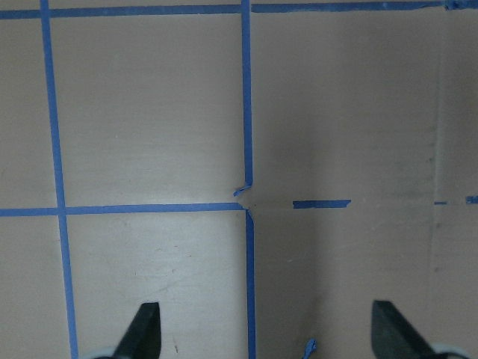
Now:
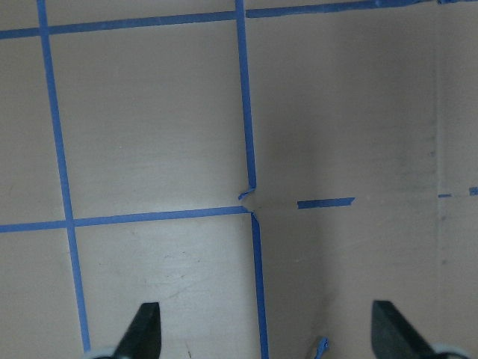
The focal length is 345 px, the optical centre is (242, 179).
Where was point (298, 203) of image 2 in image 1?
[293, 202]
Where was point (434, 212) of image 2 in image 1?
[429, 218]
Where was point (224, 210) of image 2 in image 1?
[219, 206]
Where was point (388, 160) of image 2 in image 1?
[386, 164]
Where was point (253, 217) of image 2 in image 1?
[248, 214]
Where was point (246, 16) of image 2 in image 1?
[251, 10]
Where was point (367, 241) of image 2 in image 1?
[361, 245]
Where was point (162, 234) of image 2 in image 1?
[155, 227]
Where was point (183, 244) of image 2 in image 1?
[175, 238]
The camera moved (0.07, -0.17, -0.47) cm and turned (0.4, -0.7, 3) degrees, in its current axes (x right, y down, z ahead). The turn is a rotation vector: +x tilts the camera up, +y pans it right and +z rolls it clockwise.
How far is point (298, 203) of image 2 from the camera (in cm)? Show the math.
Same point in image 1: (293, 202)
Lens distortion: small
Without the rotation = (293, 202) rotated by (-0.4, 0.7, -3) degrees = (299, 202)
Parallax in x = 299 - 298 = 1 px, too small to triangulate
Estimated depth ≈ 45.0 cm
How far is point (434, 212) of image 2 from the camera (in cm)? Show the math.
Same point in image 1: (429, 218)
Lens distortion: small
Without the rotation = (429, 218) rotated by (-0.4, 0.7, -3) degrees = (436, 211)
Parallax in x = 436 - 434 = 2 px, too small to triangulate
Estimated depth ≈ 45.2 cm
